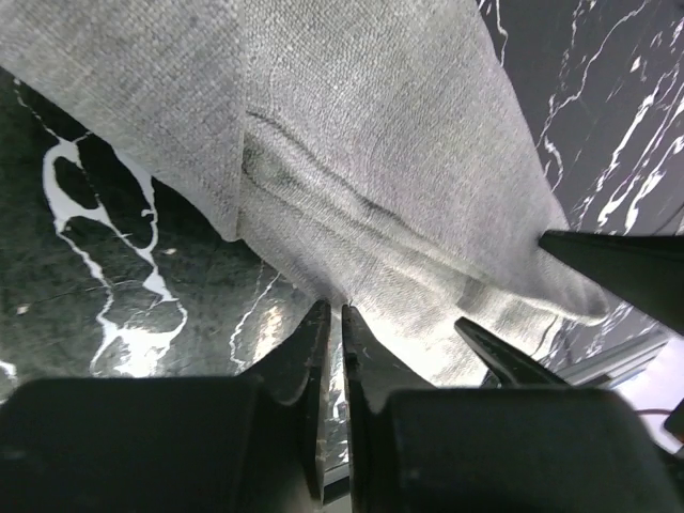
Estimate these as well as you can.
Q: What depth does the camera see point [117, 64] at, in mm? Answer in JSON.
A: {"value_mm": 84}
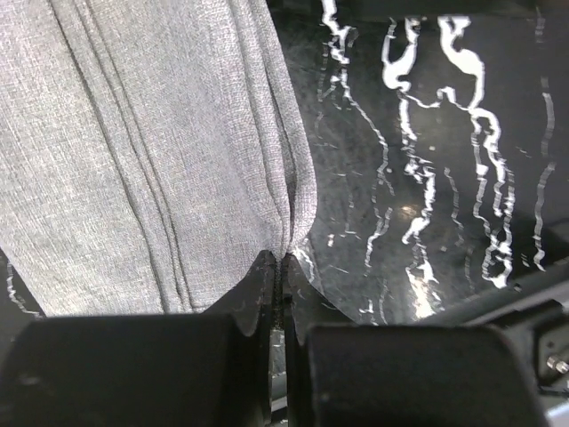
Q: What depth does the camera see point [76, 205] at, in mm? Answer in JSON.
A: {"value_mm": 169}
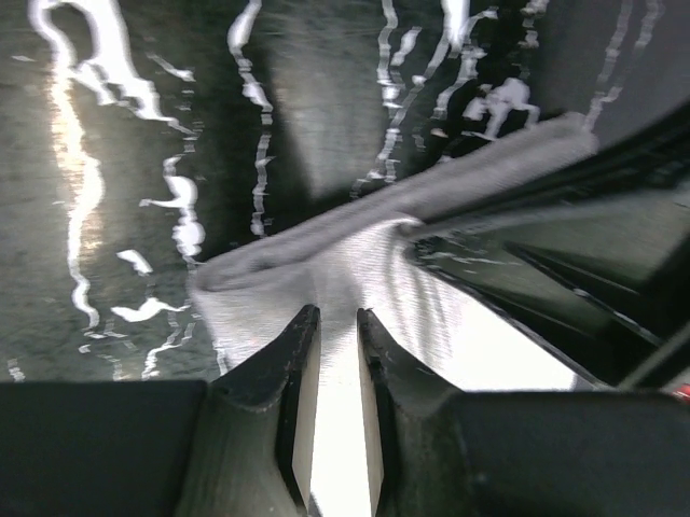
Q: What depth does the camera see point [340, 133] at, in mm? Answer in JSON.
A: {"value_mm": 140}
